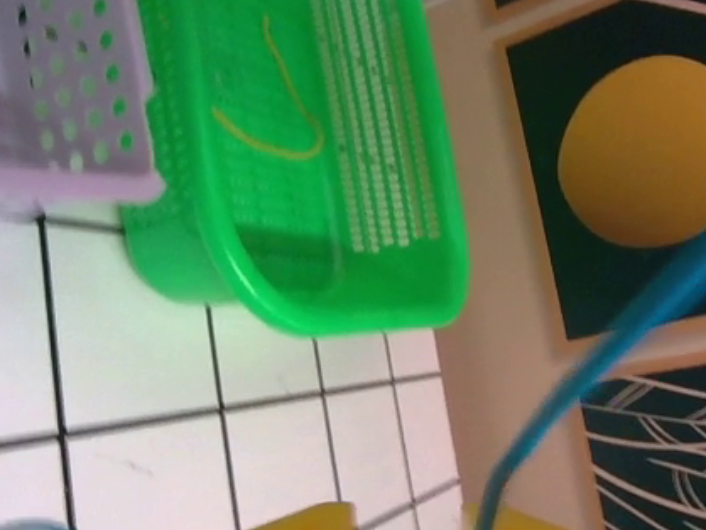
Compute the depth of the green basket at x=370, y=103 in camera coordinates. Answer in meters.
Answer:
0.523 m.
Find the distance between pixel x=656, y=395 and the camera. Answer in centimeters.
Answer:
58.2 cm.
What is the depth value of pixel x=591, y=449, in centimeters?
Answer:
60.7 cm.
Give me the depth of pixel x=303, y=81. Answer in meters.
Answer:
0.529 m.
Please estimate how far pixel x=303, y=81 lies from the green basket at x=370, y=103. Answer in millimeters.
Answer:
56 mm.
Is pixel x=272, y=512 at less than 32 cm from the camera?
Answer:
No.
